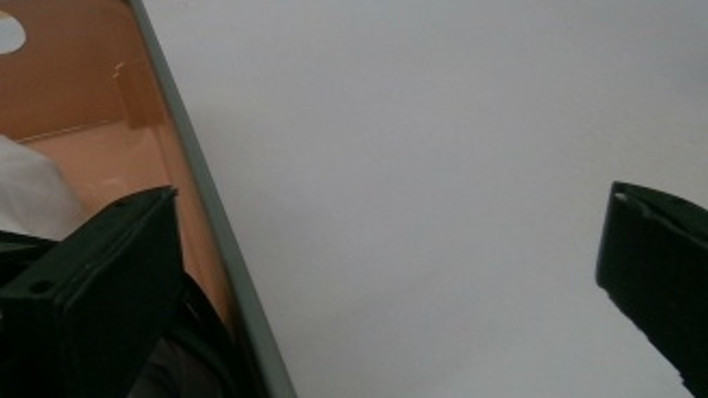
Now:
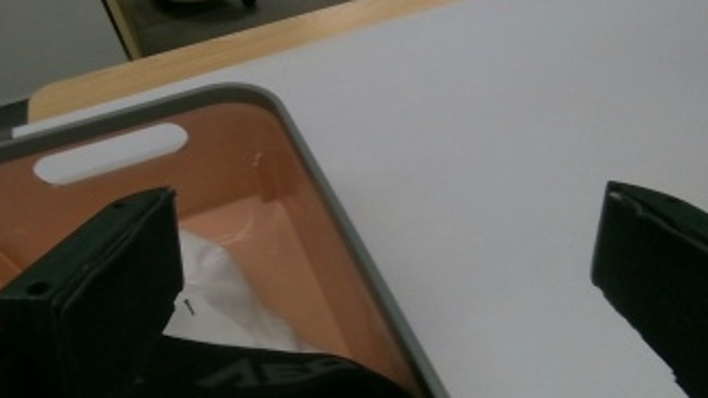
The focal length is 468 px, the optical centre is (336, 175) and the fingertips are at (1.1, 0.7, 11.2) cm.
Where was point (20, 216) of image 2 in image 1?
out of view
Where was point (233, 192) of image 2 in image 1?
[91, 113]
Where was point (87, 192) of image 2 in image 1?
out of view
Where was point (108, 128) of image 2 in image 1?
out of view
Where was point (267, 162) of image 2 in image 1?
[130, 77]
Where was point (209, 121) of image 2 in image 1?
[54, 15]
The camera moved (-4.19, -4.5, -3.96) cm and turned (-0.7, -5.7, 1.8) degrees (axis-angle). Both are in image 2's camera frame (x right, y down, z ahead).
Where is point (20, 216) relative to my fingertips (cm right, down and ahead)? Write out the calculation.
Match in image 1: out of view, so can't triangulate
Depth ≈ 26.4 cm
Right of the camera ≈ -18.0 cm
Down from the camera ≈ 2.3 cm
From the fingertips = (right, down, depth) − fingertips = (-18.0, 2.3, 26.4) − (1.1, 0.7, 11.2) = (-19.1, 1.6, 15.2) cm
If I closed now, would that point be between the fingertips? no
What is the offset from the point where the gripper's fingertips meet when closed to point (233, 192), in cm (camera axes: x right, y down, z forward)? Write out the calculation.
Match in image 1: (91, 113)
Lens distortion: small
Without the rotation = (91, 113) rotated by (0.7, 5.7, -1.8) degrees = (145, 117)
Shift in x = 145 − 233 = -88 px
Pixels from centre = 145 − 336 = -191 px
Depth = (focal length × move right − pixels from centre × move ahead) ÷ shift = (468 × (-4.19) − (-191) × (-3.96)) ÷ (-88) = (-1960.92 − 756.36) ÷ (-88) = -2717.28 ÷ (-88) = 30.9 cm
Right of the camera = (x − centre x) × depth ÷ focal length = (233 − 336) × 30.9 ÷ 468 = -6.8 cm
Down from the camera = (y − centre y) × depth ÷ focal length = (192 − 175) × 30.9 ÷ 468 = 1.1 cm
From the fingertips = (right, down, depth) − fingertips = (-6.8, 1.1, 30.9) − (1.1, 0.7, 11.2) = (-7.9, 0.4, 19.7) cm
If I closed now, would that point be between the fingertips? no
